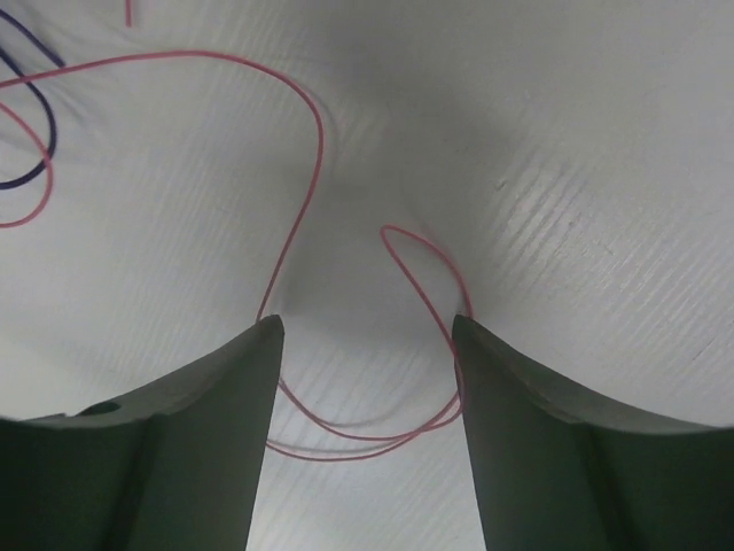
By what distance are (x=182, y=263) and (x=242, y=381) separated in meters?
0.07

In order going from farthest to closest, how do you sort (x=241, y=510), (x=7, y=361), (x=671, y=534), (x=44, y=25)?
(x=7, y=361)
(x=44, y=25)
(x=241, y=510)
(x=671, y=534)

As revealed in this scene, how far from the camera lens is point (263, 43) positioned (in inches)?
5.00

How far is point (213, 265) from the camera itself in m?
0.15

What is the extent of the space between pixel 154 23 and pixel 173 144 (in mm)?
33

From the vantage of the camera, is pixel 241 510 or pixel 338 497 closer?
pixel 241 510

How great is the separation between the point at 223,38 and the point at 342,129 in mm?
42

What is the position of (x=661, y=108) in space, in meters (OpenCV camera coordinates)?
(0.082, -0.048, 0.123)

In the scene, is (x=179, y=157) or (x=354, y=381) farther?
(x=354, y=381)

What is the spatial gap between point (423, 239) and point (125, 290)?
0.11 m

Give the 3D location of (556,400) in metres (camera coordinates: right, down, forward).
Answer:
(0.034, 0.022, 0.081)

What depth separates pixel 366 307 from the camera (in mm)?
154

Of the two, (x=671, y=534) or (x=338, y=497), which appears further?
(x=338, y=497)

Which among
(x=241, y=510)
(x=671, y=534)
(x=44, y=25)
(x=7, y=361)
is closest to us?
(x=671, y=534)

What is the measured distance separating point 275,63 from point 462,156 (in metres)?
0.06

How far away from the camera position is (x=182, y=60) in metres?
0.13

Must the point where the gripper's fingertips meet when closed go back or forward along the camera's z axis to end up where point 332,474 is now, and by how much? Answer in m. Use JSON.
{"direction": "forward", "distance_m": 0.032}

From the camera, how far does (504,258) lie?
143mm

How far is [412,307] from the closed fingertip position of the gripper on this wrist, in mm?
19

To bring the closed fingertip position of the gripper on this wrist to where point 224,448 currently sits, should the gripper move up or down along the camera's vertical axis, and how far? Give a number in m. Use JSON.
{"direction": "down", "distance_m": 0.017}

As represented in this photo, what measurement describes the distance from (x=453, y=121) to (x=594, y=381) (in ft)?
0.33

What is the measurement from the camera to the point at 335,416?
0.561 ft

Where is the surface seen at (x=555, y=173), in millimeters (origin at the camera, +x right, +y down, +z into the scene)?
(56, -32, 132)

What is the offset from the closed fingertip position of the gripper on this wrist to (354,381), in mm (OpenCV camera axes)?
(-4, 19, 15)

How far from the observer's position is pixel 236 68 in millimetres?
130

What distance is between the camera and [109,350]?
0.557ft

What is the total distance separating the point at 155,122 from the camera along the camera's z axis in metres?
0.14
